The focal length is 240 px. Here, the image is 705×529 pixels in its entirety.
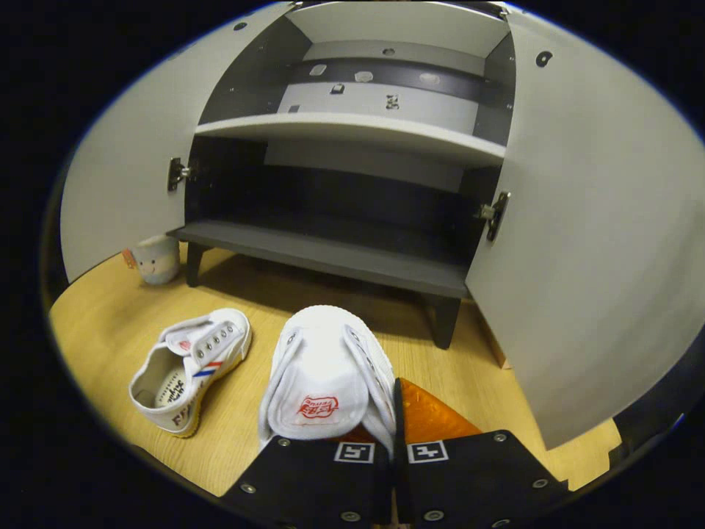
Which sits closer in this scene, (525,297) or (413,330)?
(525,297)

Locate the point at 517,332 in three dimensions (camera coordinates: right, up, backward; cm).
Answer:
(13.9, -6.7, -15.7)

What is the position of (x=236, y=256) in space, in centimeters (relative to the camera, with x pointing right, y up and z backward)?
(-28.1, 2.2, -51.5)

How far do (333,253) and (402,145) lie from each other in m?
0.224

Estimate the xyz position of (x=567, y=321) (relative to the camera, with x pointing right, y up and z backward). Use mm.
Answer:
(139, -43, -101)

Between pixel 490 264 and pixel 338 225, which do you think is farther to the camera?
pixel 338 225

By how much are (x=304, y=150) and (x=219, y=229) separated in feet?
0.974

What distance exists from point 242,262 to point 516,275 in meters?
0.513

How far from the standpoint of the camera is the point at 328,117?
22.3cm

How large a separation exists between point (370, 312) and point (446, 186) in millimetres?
355

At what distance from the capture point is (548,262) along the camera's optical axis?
0.442ft

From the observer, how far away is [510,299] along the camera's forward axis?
0.588 ft

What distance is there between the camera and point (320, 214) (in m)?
0.508

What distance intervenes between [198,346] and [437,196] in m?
0.532

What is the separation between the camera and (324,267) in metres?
0.290

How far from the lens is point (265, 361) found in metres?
0.265

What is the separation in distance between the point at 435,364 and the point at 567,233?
27.3 cm

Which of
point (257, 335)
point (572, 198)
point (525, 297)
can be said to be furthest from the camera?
point (257, 335)

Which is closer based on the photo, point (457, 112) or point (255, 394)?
point (255, 394)

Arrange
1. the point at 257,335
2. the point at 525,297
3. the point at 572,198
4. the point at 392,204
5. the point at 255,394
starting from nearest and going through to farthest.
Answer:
the point at 572,198 < the point at 525,297 < the point at 255,394 < the point at 257,335 < the point at 392,204

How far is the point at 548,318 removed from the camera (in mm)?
122

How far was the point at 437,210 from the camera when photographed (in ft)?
1.638

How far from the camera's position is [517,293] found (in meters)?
0.172
